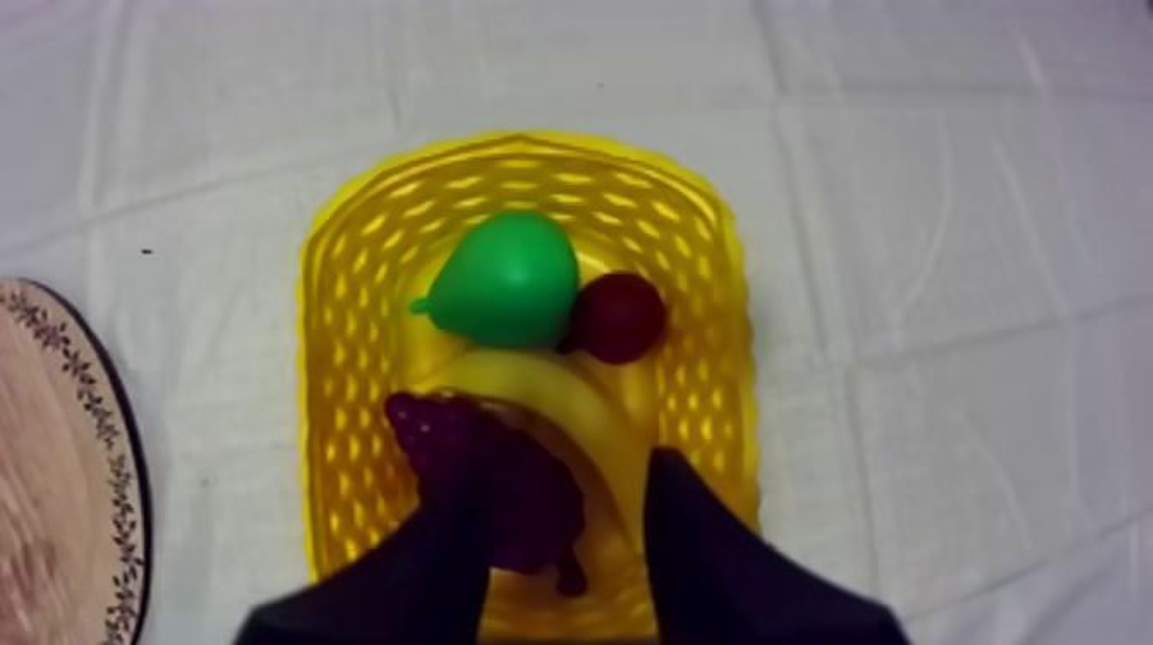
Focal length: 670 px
depth of the yellow basket
1) 477 millimeters 2) 278 millimeters
-> 2
To grasp the small red fruit, what opening width is needed?
1) 45 millimeters 2) 30 millimeters
-> 1
How far is the pear at (505, 275) to the banana at (584, 412)?
1) 75 millimeters 2) 38 millimeters 3) 146 millimeters 4) 20 millimeters
-> 1
Distance of the yellow basket at (344, 309) relative to the small red fruit at (618, 318)?
1) 1098 millimeters 2) 127 millimeters 3) 535 millimeters 4) 261 millimeters
-> 2
